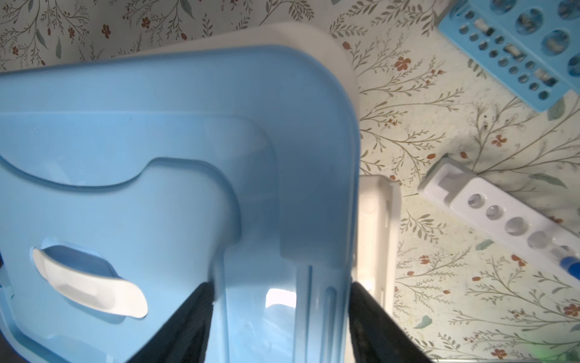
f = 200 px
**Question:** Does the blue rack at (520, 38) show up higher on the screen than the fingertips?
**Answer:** Yes.

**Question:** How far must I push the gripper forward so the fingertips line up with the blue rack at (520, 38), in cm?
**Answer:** About 11.8 centimetres.

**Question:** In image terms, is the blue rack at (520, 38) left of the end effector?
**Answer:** No.

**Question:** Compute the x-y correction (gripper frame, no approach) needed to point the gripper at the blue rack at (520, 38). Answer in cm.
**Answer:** Right 18.5 centimetres / up 10.6 centimetres.

